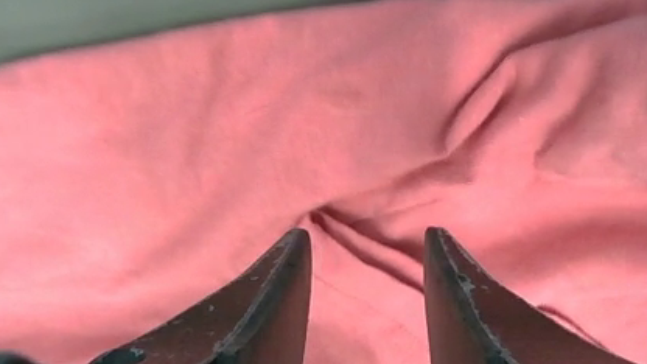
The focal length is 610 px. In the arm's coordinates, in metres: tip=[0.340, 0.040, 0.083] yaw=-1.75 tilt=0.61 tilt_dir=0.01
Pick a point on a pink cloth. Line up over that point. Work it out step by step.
Pink cloth: at (604, 137)
Going straight down, the gripper lands at: (387, 177)
Offset right in the picture: about 0.059 m
Offset up in the picture: about 0.022 m
Picture right, in the arm's axes = (cos(yaw), sin(yaw)) = (cos(-1.75), sin(-1.75)) = (-0.178, -0.984)
Picture up, in the arm's axes = (-sin(yaw), cos(yaw)) = (0.984, -0.178)
Move = offset right * picture right + offset up * picture up = 0.059 * (-0.178, -0.984) + 0.022 * (0.984, -0.178) = (0.011, -0.062) m
New position = tip + move = (0.340, 0.040) + (0.011, -0.062) = (0.351, -0.022) m
Length of the move = sqrt(0.011^2 + (-0.062)^2) = 0.063 m
Lined up before moving (within 0.02 m)? 0.063 >= 0.02, so no
